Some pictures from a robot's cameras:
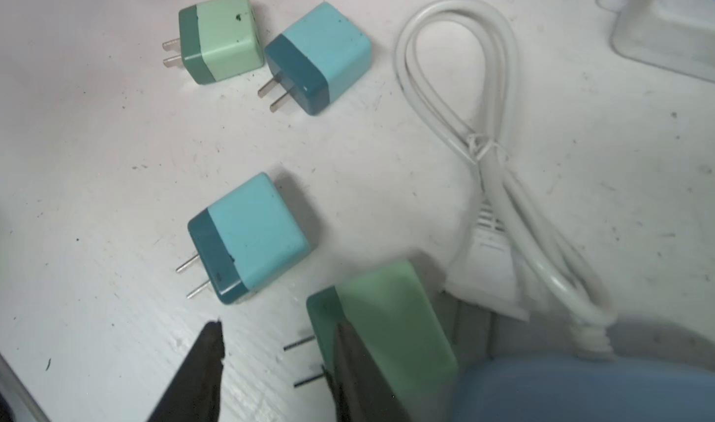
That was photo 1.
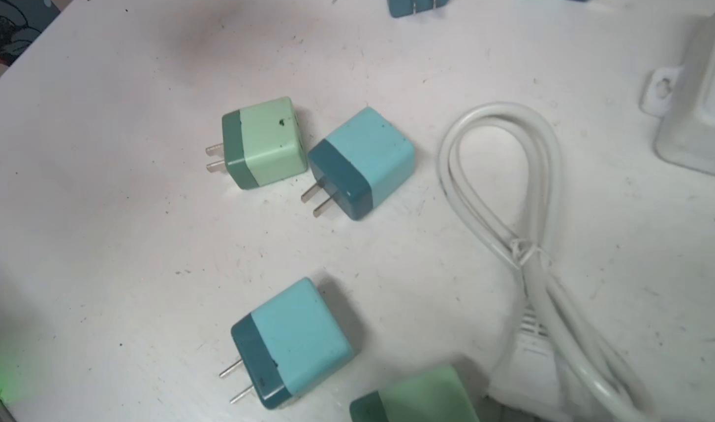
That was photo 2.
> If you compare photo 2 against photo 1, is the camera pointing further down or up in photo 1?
Down
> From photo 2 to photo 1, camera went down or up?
Down
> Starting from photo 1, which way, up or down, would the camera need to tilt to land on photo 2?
Up
